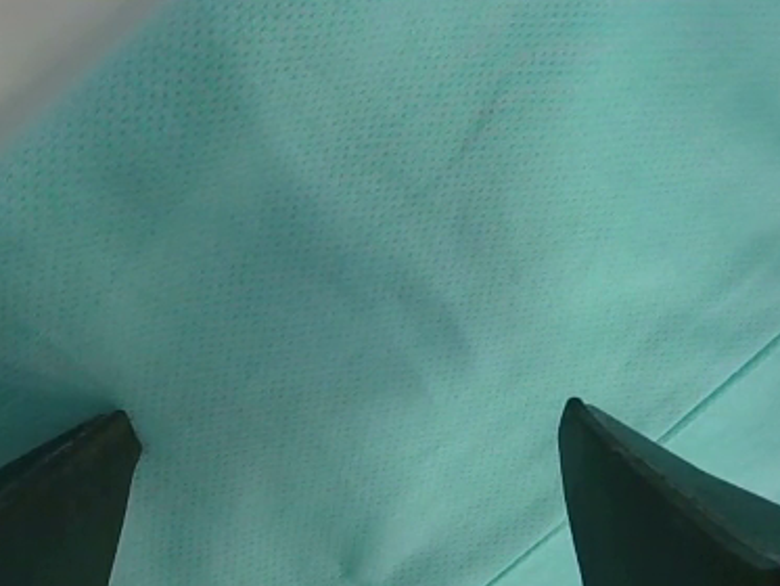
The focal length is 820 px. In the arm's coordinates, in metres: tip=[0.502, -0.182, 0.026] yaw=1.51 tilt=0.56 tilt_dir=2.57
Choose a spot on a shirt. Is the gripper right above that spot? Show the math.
Shirt: at (502, 132)
Going straight down, the gripper lands at: (317, 392)
Offset right in the picture: about 0.036 m
Offset up in the picture: about 0.048 m
Picture right, in the arm's axes = (cos(yaw), sin(yaw)) = (cos(1.51), sin(1.51)) = (0.061, 0.998)
Picture up, in the arm's axes = (-sin(yaw), cos(yaw)) = (-0.998, 0.061)
Move = offset right * picture right + offset up * picture up = 0.036 * (0.061, 0.998) + 0.048 * (-0.998, 0.061) = (-0.046, 0.039) m
New position = tip + move = (0.502, -0.182) + (-0.046, 0.039) = (0.456, -0.143) m
Distance to move = sqrt((-0.046)^2 + 0.039^2) = 0.060 m
Lined up (within 0.02 m)? 0.060 >= 0.02, so no
